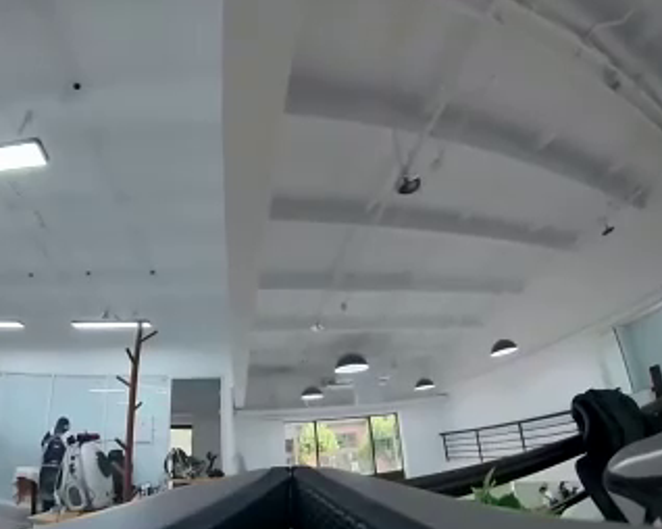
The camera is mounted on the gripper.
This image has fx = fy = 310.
Comparing how far the spot at <411, 115> and the spot at <109, 482> are from the camera, the farther is the spot at <411, 115>.
From the spot at <544, 355> to the spot at <109, 482> it is 25.0 ft.
Of the spot at <400, 450> and the spot at <263, 92>, the one farther from the camera is the spot at <400, 450>.
The depth of the spot at <536, 342> is 19.9 ft.
